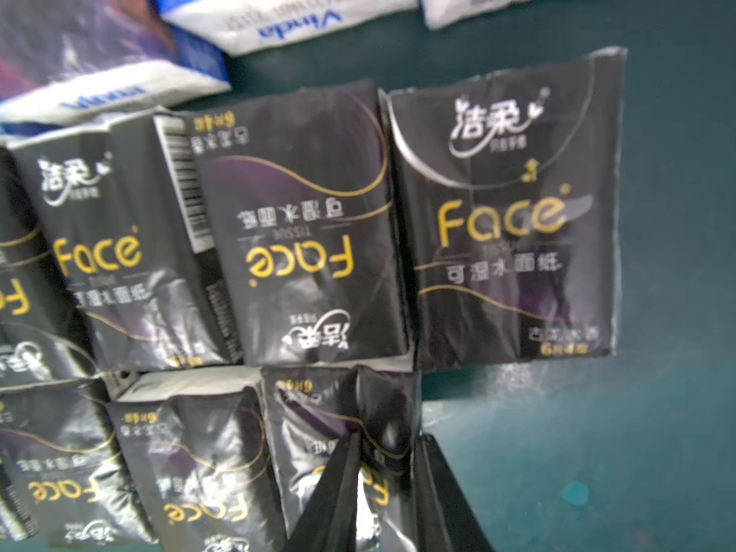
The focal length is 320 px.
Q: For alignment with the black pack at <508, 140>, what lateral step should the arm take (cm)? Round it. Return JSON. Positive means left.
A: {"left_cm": -3}
